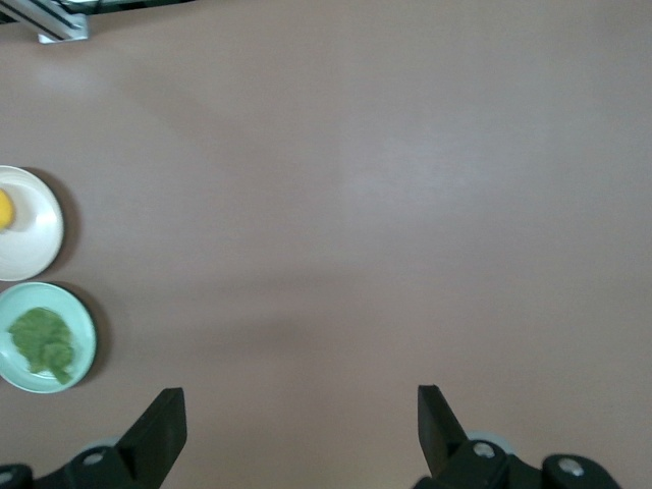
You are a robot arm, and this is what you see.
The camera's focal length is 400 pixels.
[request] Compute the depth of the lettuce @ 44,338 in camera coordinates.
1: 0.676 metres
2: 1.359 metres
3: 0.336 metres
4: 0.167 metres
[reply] 1
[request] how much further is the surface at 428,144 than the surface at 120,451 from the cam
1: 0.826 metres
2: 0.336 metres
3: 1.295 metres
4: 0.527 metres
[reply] 4
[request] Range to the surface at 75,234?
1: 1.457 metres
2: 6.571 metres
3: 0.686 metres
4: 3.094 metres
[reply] 3
